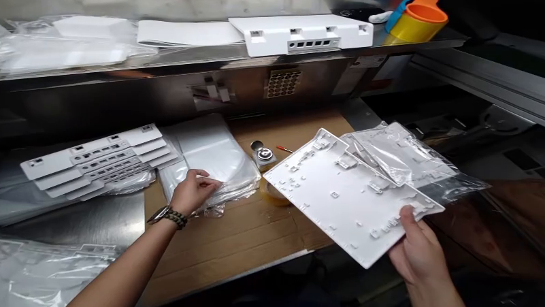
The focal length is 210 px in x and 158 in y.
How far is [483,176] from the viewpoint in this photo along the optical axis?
101.7cm

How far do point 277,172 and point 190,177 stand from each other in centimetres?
20.5

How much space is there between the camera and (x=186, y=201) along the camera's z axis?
44.7cm

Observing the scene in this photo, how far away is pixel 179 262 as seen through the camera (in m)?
0.53

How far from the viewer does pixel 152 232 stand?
1.281ft

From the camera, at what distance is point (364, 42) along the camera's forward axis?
0.33 metres

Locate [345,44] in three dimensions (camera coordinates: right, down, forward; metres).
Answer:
(0.126, -0.247, 0.322)

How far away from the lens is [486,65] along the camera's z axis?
0.53 meters

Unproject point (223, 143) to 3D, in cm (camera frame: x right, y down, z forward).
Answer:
(-13.9, -4.1, 61.7)

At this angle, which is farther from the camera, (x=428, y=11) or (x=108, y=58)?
(x=428, y=11)

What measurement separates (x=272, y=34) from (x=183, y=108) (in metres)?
0.45

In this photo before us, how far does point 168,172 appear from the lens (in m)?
0.58

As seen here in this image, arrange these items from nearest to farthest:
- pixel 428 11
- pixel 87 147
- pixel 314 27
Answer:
pixel 314 27
pixel 428 11
pixel 87 147

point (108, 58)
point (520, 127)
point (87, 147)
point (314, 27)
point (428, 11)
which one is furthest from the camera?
point (520, 127)

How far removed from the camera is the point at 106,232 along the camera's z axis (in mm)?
553

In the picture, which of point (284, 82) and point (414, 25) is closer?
point (414, 25)

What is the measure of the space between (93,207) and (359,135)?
721 millimetres

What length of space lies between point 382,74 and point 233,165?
2.639 ft

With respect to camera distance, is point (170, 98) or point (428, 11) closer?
point (428, 11)

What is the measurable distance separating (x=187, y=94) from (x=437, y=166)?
0.74m

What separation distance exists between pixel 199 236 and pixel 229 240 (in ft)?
0.23

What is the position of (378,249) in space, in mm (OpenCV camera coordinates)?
(154, 177, 340)

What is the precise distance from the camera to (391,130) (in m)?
0.62
